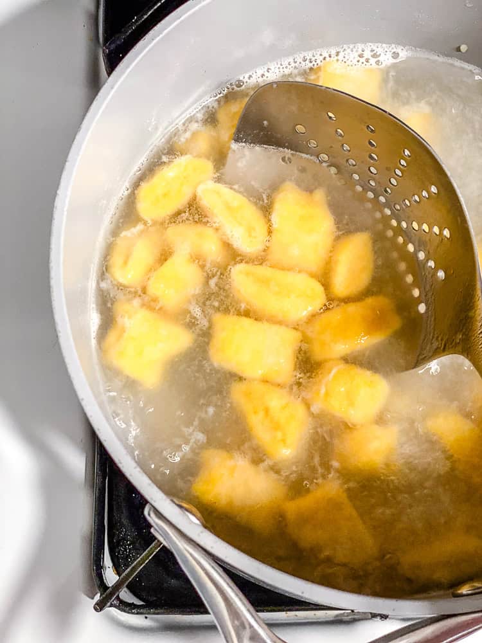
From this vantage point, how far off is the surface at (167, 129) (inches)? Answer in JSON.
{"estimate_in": 15.4}
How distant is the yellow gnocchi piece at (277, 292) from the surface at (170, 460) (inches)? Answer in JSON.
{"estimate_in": 2.9}
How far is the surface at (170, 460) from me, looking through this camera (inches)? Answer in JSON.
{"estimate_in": 14.0}
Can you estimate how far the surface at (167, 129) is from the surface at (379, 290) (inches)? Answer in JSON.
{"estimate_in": 4.3}
